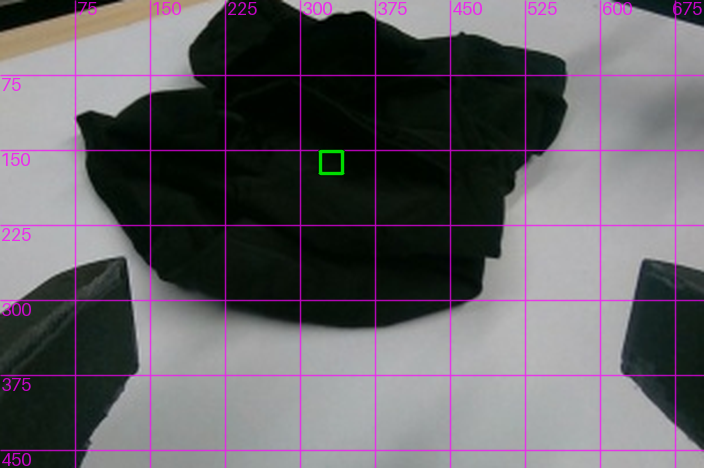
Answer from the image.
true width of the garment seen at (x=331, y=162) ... 141 millimetres.
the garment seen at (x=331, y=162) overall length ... 220 millimetres.
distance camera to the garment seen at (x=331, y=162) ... 227 millimetres.
